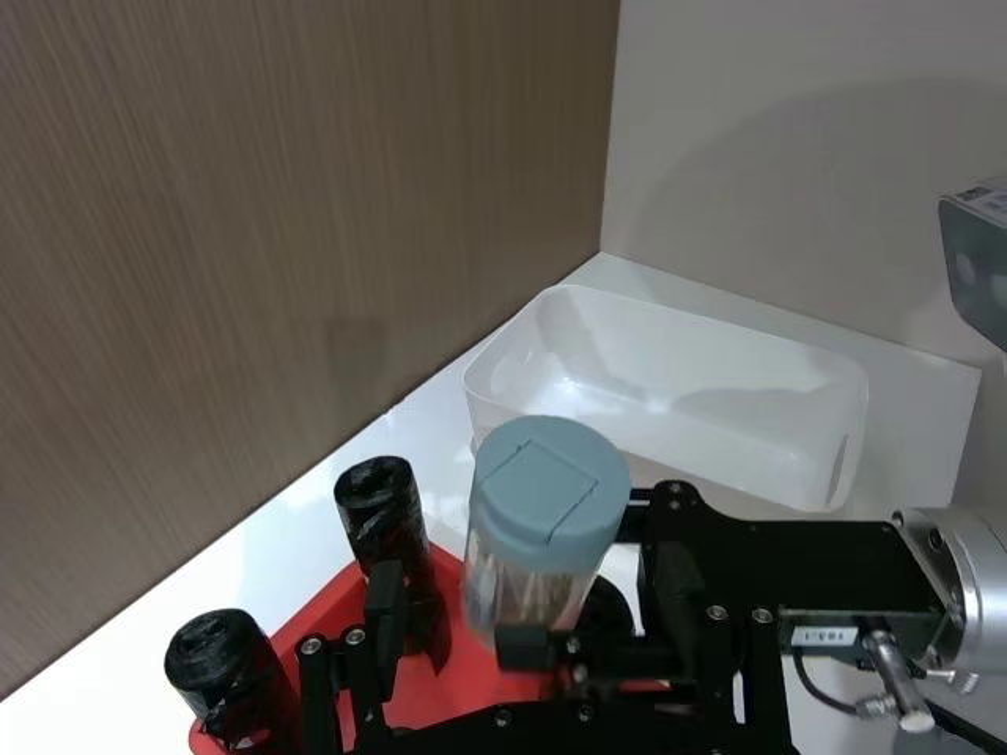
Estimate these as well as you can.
For a two-finger grasp, how wide is the pale blue lid? In mm, please. A rough figure will do. Number only.
45
Work out how far the pale blue lid is from the camera's viewpoint. In mm, please. A rough figure will do. Number only.
190
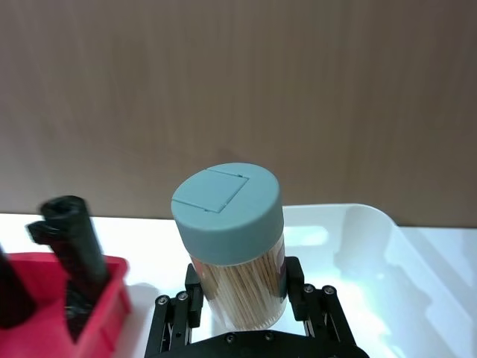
For a two-finger grasp, how wide is the lid? In mm, please. A rough figure will do. Number only.
42
Work out how far the lid is from the camera's viewpoint. In mm, please. A rough figure will do. Number only.
111
